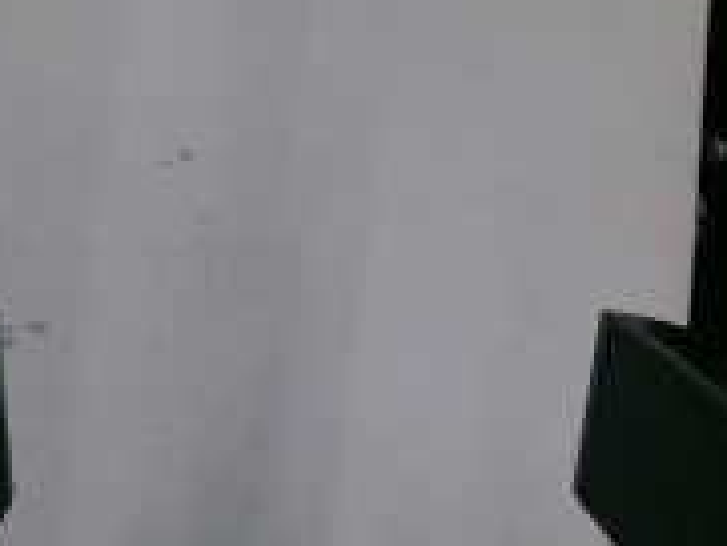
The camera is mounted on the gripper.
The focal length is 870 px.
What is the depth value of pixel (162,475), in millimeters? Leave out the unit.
196
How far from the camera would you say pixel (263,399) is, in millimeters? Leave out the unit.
201
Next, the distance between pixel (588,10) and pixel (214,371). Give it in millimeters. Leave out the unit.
121
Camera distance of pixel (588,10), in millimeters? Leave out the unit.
220
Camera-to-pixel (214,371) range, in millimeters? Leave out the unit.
200
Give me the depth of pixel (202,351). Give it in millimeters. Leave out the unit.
199
